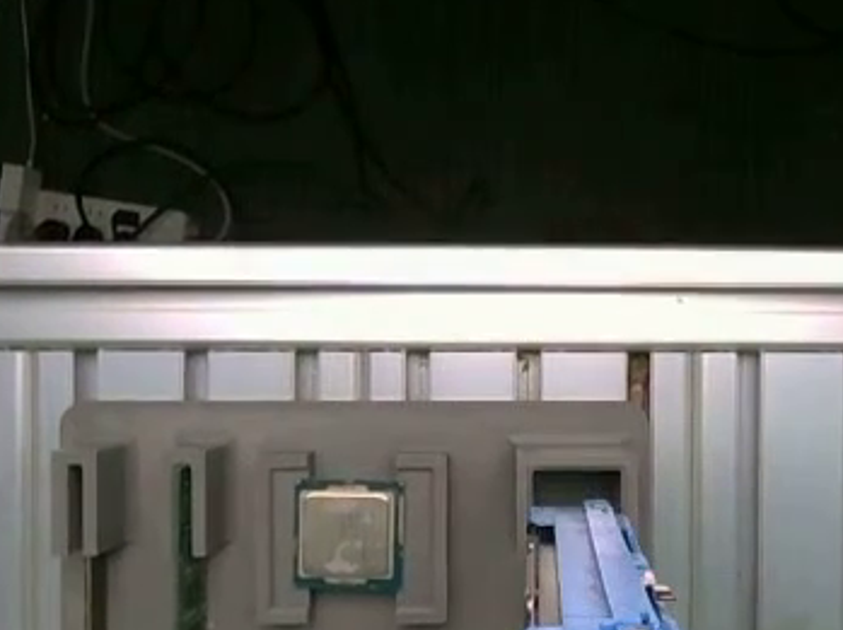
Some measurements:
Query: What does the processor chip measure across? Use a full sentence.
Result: The breadth of the processor chip is about 3.5cm.
